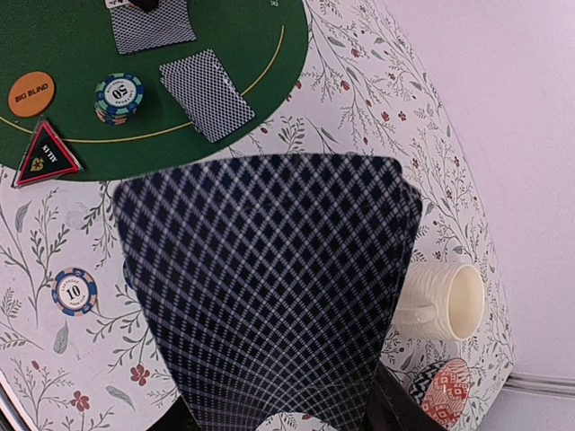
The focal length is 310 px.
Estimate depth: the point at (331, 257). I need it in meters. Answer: Approximately 0.061 meters.
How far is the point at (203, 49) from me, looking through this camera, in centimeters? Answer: Approximately 28.7 centimeters.
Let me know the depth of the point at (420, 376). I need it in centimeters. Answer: Approximately 31.4 centimeters.
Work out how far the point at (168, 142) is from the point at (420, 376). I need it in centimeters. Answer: Approximately 38.2 centimeters.
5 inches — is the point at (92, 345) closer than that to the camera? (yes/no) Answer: No.
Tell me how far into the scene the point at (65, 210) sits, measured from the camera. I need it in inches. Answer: Approximately 8.2 inches.
